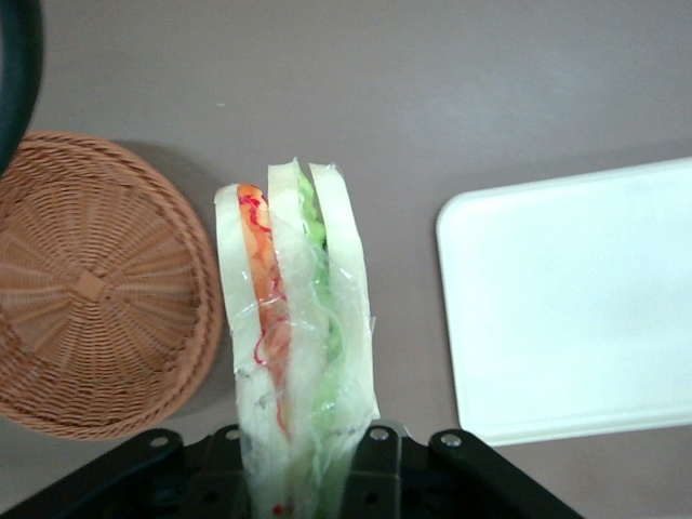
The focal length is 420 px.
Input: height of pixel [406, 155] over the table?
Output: 0.0 cm
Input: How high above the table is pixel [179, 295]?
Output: 1.6 cm
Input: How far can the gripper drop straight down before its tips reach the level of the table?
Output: 26.3 cm
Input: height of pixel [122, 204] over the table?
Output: 1.6 cm
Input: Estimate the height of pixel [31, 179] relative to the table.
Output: 2.0 cm
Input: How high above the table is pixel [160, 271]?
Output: 1.6 cm
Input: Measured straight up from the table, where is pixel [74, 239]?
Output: 1.5 cm
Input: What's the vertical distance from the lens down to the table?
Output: 41.4 cm
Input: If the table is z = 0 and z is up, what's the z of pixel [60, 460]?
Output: 0.0 cm
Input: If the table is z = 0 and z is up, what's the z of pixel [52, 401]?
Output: 3.4 cm
